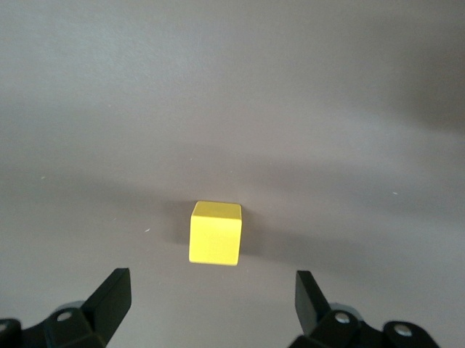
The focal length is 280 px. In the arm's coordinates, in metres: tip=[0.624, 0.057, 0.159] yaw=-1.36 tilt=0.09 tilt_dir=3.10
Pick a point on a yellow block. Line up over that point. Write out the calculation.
Yellow block: at (215, 220)
Going straight down, the gripper lands at: (225, 205)
Gap right in the image ≈ -0.009 m
Gap up in the image ≈ -0.006 m
Image right, in the arm's axes = (cos(yaw), sin(yaw)) = (cos(-1.36), sin(-1.36)) = (0.209, -0.978)
Image up, in the arm's axes = (-sin(yaw), cos(yaw)) = (0.978, 0.209)
Move = gap right × image right + gap up × image up = -0.009 × (0.209, -0.978) + (-0.006) × (0.978, 0.209) = (-0.008, 0.008) m
New position = tip + move = (0.624, 0.057) + (-0.008, 0.008) = (0.616, 0.065) m
Length of the move = √((-0.008)² + 0.008²) = 0.011 m
Lined up before the move (within 0.02 m)? 0.011 < 0.02, so yes
